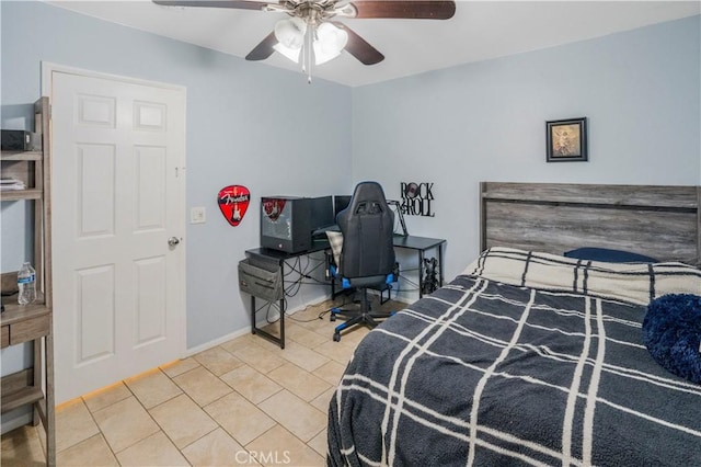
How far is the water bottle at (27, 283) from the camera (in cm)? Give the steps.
Edge pixels: (26, 262), (26, 304)
Physical size ≈ 21.0 cm
Size in the image = 304 − 262 = 42 px
Focal length ≈ 360 px
Distance = focal length × physical size ÷ size in the image = 360 × 21.0 ÷ 42 = 180.0 cm
